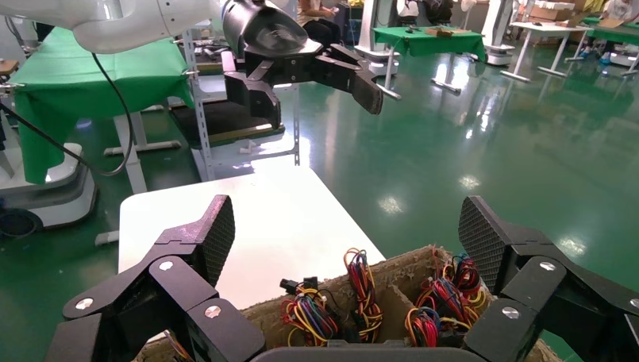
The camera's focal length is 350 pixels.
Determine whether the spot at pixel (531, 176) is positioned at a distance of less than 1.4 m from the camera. no
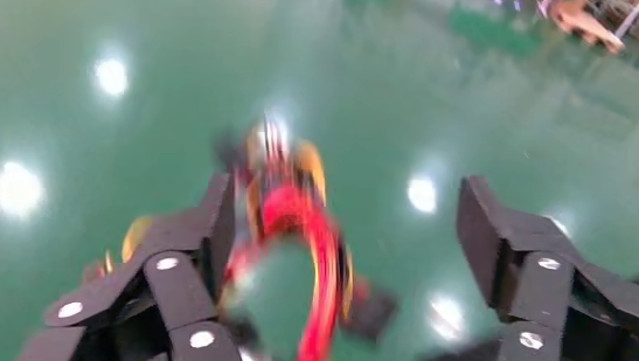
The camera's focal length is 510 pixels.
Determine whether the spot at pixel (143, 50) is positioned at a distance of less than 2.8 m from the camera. yes
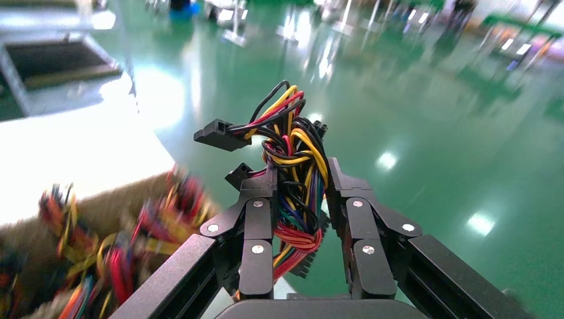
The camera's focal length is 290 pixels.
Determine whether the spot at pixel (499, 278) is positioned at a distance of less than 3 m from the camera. yes
